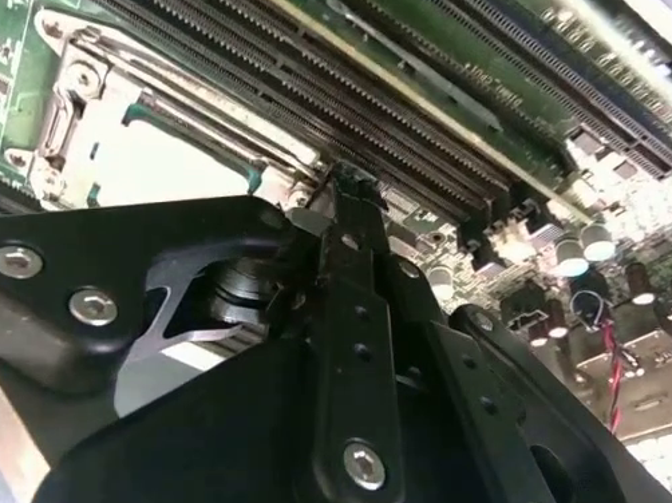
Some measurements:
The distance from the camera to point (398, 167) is 150 mm.
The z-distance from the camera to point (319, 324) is 88 mm.
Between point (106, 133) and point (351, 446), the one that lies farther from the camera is point (106, 133).
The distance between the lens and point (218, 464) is 62 mm.
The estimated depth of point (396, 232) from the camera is 170 mm.
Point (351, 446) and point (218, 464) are 16 mm apart.
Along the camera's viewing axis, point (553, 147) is 139 mm out.
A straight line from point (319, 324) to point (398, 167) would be 75 mm long.
